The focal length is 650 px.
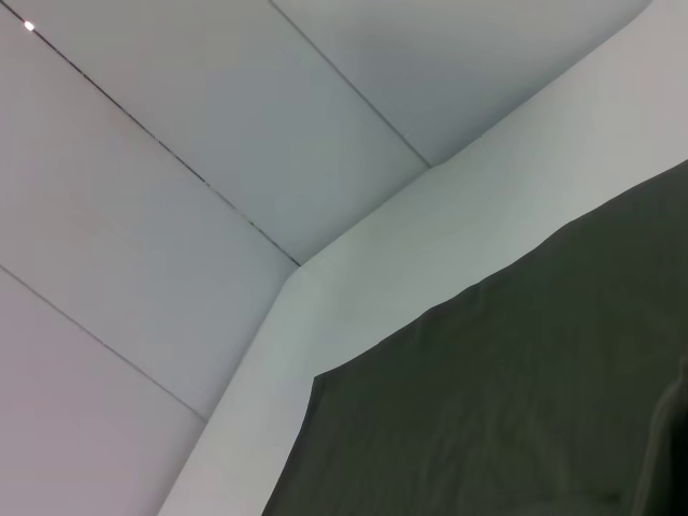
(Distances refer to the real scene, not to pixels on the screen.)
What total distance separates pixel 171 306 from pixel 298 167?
1.067ft

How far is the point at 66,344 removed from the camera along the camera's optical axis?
96.2 centimetres

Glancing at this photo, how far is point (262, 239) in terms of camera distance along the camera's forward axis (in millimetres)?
1286

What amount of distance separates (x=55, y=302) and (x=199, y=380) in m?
0.256

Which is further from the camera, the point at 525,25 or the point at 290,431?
the point at 525,25

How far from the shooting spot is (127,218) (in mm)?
1110

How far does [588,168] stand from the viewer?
2.073 ft

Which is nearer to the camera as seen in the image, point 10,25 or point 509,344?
point 509,344

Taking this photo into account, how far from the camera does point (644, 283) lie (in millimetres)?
448

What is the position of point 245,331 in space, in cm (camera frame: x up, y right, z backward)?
(-12.8, -19.0, -118.3)

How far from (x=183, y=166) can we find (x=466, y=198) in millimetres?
617

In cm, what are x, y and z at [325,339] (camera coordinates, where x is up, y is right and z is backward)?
(-10.5, -3.4, -87.8)

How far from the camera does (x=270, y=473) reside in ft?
2.336

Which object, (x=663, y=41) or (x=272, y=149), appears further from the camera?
(x=272, y=149)

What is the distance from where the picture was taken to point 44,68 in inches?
43.94

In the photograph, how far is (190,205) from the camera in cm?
120.5

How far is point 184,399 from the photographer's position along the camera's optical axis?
1.054 metres

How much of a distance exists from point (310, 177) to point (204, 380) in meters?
0.393

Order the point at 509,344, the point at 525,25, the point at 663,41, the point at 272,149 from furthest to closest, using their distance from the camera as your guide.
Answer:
the point at 272,149
the point at 525,25
the point at 663,41
the point at 509,344

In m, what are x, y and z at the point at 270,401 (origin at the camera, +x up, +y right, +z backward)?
(-0.189, -0.107, -0.878)

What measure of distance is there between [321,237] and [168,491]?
51.9 centimetres

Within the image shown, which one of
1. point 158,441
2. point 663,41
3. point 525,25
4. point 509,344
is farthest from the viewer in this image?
point 158,441

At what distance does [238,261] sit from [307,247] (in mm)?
139
